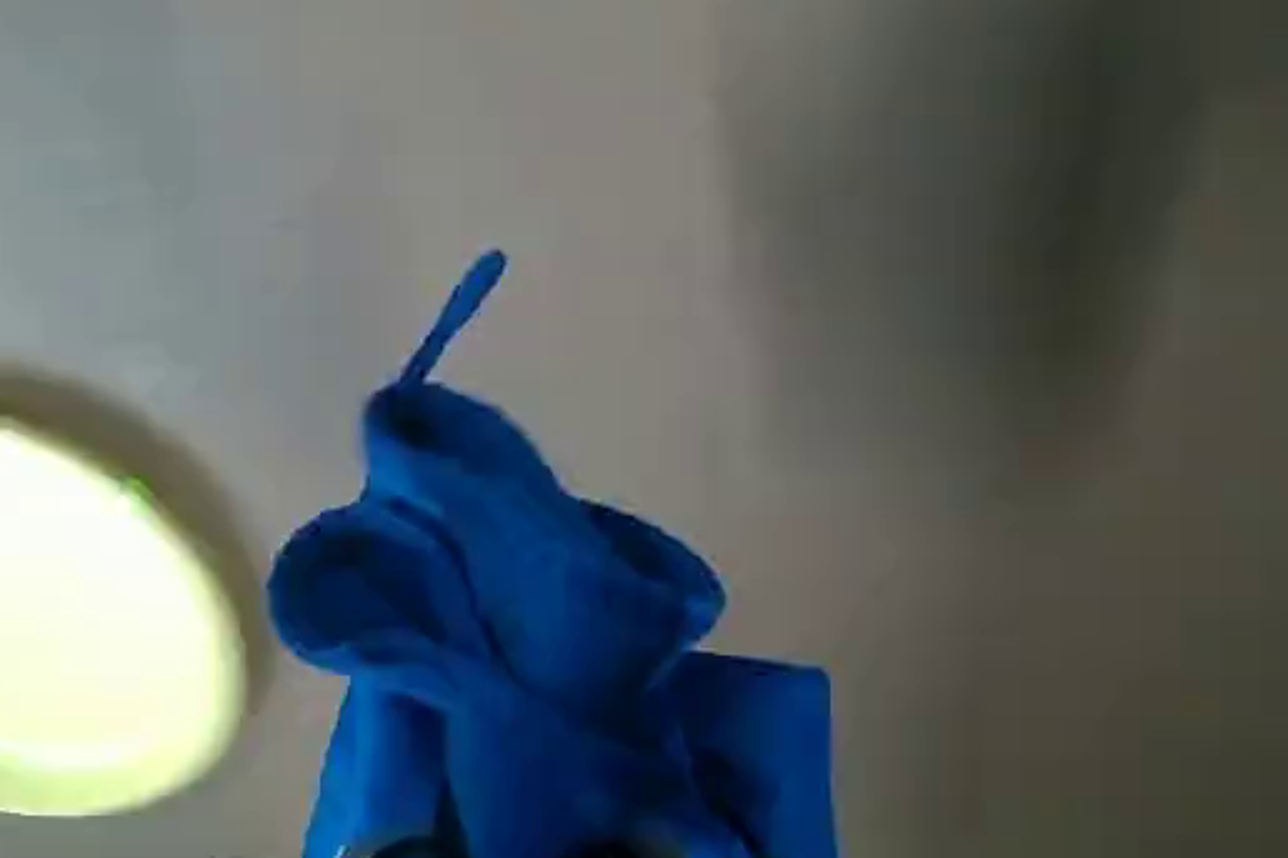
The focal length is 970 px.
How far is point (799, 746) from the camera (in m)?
0.16
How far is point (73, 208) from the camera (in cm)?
28.9
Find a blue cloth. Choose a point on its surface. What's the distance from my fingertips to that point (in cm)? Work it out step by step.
Where the fingertips would meet: pixel (530, 779), depth ≈ 15.6 cm
Blue cloth: pixel (511, 624), depth ≈ 13.1 cm
Ahead = object depth - fingertip depth = 13.1 - 15.6 = -2.5 cm
Right of the fingertips ≈ -0.1 cm
Down from the fingertips ≈ -3.0 cm
Distance = √(ahead² + right² + down²) = √((-2.5)² + (-0.1)² + (-3.0)²) = 3.9 cm
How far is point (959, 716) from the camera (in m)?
0.37
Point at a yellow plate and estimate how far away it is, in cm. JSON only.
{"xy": [11, 641], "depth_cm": 36.5}
